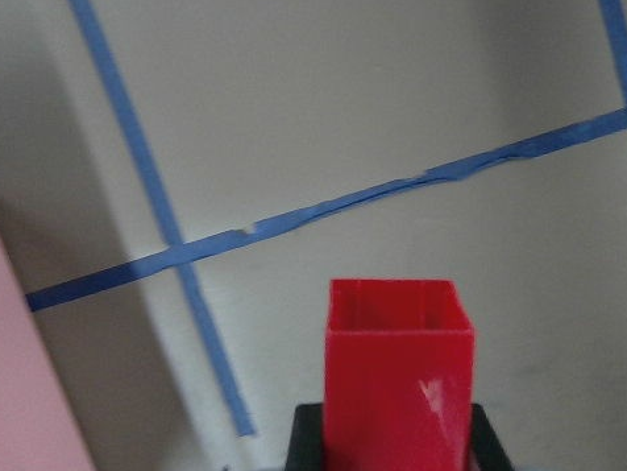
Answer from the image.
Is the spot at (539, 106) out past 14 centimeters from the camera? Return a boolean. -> true
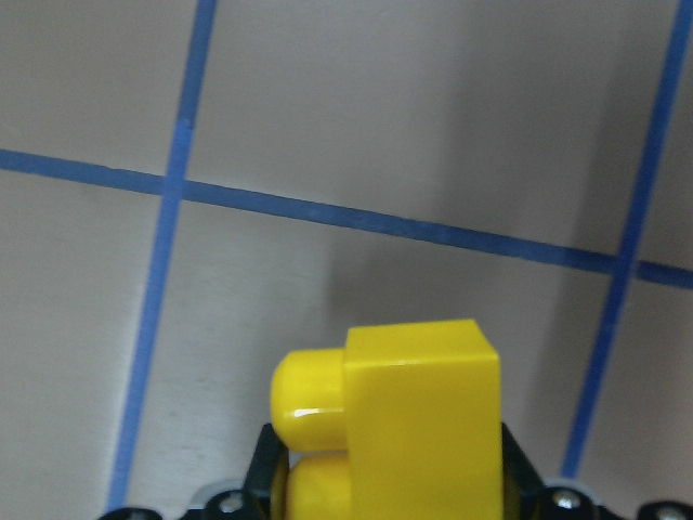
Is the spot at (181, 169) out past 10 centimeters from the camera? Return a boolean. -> true
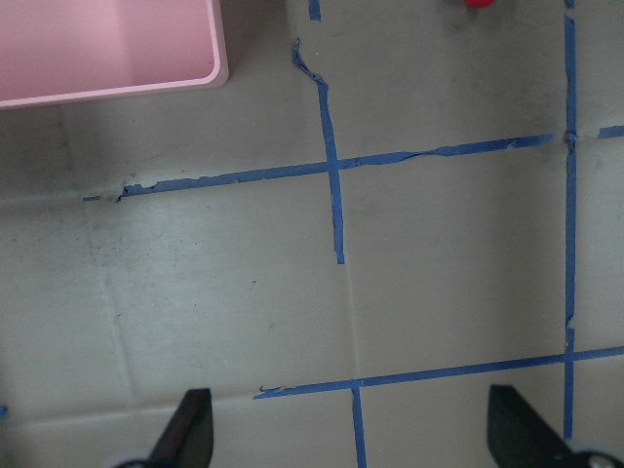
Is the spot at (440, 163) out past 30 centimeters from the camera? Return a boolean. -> true
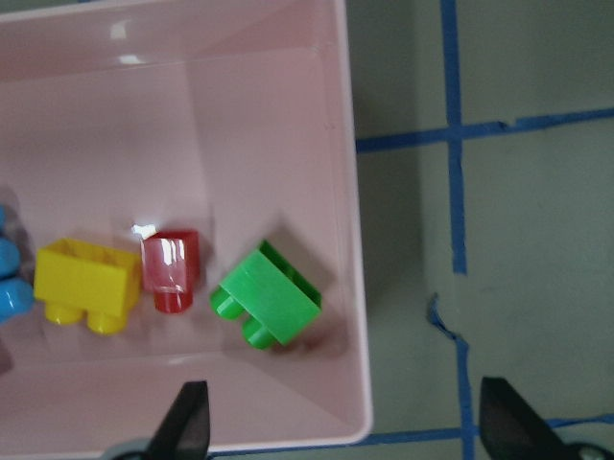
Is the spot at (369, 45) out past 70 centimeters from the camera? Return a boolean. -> false
